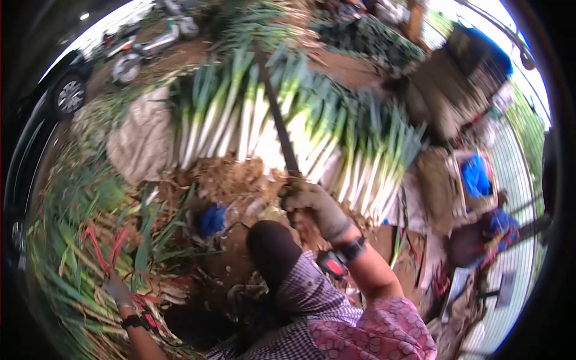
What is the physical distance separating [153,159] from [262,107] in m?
0.747

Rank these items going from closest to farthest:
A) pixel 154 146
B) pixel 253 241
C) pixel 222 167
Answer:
pixel 253 241
pixel 222 167
pixel 154 146

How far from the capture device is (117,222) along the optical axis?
1.799ft

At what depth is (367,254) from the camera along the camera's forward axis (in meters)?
0.283

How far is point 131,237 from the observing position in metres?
0.556

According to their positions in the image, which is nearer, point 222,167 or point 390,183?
point 222,167

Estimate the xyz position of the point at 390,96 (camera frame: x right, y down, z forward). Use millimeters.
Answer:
(816, -547, 1044)

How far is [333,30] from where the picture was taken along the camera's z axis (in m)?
1.418

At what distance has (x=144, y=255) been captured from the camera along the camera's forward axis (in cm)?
56.9

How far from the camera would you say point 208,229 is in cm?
76.9

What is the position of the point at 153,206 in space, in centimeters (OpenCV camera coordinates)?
(-63.0, 17.3, 78.7)

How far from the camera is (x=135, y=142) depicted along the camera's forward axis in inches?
37.89

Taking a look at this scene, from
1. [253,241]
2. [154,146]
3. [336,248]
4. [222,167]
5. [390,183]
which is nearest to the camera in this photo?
[336,248]

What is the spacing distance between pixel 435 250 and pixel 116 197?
1.796 m

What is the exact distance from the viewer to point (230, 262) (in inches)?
29.50

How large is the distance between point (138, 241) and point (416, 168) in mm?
1442

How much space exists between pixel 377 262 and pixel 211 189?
0.784 metres

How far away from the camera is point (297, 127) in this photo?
840mm

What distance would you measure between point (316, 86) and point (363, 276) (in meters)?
0.970

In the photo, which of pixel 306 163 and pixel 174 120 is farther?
pixel 174 120

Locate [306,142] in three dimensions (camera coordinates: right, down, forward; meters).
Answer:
(0.150, -0.146, 0.879)

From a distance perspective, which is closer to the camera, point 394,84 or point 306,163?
point 306,163

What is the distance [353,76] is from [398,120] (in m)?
0.649
